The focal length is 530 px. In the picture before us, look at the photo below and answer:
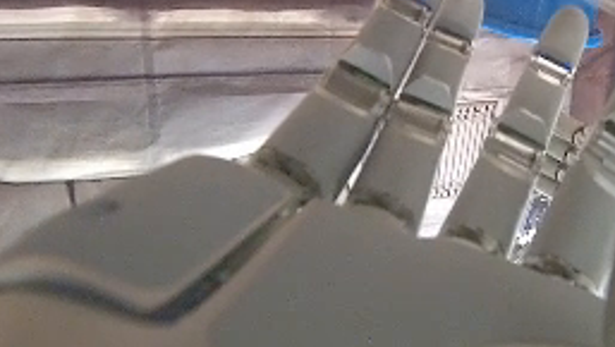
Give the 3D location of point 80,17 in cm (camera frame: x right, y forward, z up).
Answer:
(-25.9, 77.4, 18.2)

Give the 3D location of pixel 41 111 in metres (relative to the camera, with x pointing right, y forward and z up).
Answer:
(-0.305, 0.810, 0.078)

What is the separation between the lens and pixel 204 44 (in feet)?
2.64

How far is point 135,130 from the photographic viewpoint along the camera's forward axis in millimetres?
829

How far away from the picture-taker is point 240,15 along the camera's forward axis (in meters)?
0.80

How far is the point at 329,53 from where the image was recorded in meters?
0.83

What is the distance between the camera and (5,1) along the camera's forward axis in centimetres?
75.4

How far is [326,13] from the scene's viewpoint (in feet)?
2.67

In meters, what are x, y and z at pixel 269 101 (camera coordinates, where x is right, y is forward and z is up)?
(-0.047, 0.839, 0.099)

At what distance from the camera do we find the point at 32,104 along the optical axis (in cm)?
80.5

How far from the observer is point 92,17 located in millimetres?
776

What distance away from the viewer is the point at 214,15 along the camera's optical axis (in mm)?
795
